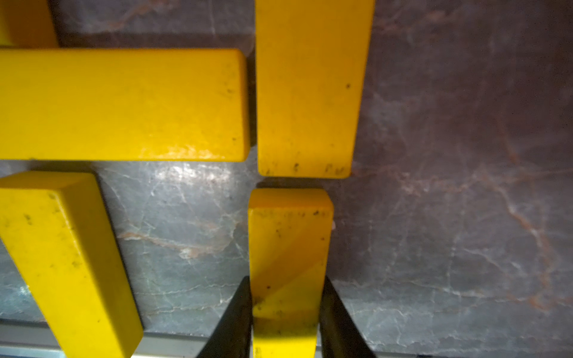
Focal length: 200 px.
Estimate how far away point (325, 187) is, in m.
0.082
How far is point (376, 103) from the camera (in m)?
0.071
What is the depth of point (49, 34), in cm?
6.1
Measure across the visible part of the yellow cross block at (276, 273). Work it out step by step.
Real size ~ 3.1 cm
Opposite edges: (250, 273), (325, 273)
Size in the image = 325 - 250 = 75 px
